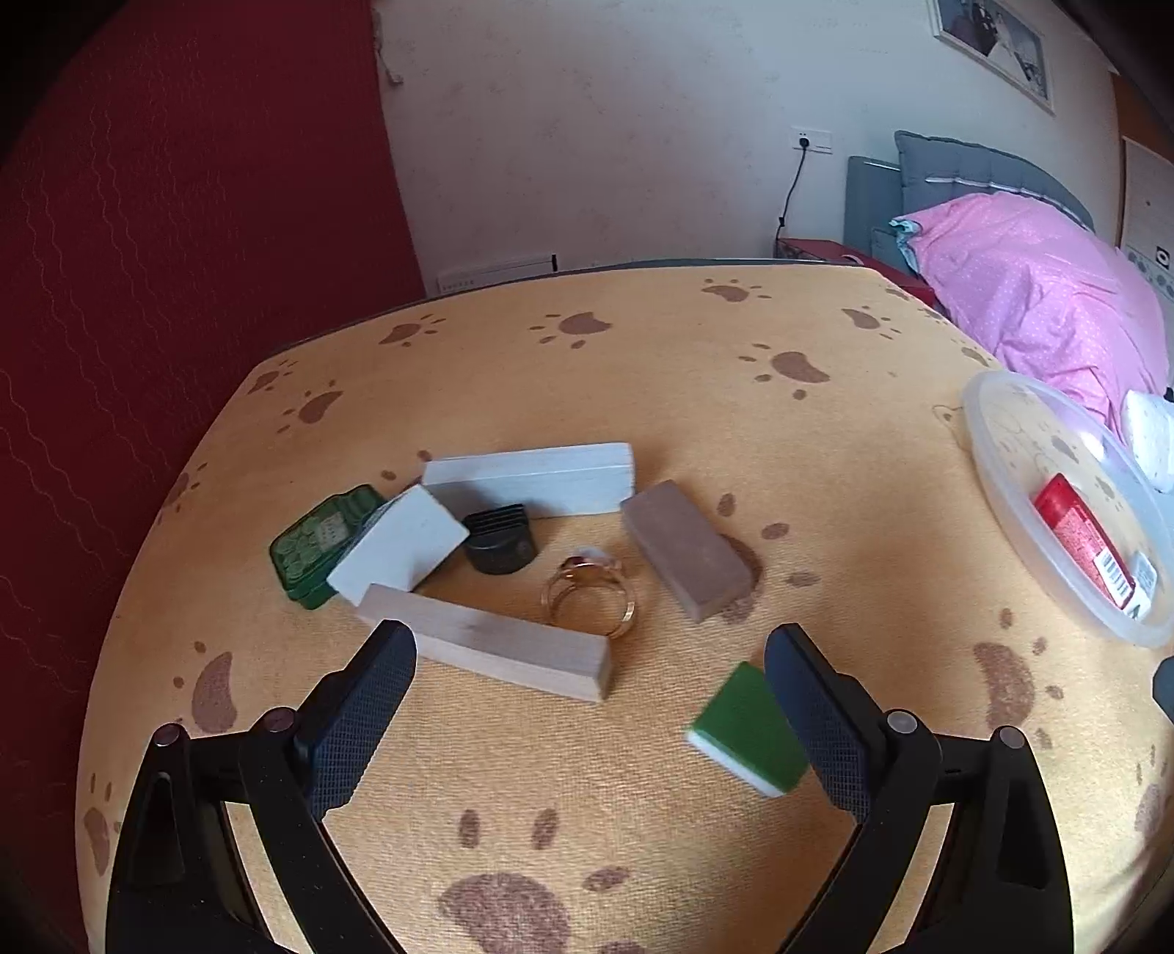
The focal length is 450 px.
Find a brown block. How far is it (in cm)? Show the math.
Position in the image: (685, 551)
Opposite edges: (655, 572), (714, 526)
Size in the image = √((714 − 655)² + (572 − 526)²) = 75 px
Actual size ≈ 3.0 cm
Depth = focal length × actual size / size in the image = 450 × 3.0 / 75 = 18.0 cm
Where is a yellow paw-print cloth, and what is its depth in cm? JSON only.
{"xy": [660, 368], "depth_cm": 28.5}
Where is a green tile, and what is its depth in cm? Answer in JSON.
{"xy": [748, 727], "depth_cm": 11.7}
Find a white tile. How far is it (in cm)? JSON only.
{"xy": [400, 547], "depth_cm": 16.6}
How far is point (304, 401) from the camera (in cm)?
31.8
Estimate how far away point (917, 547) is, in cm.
17.1
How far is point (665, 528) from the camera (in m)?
0.179
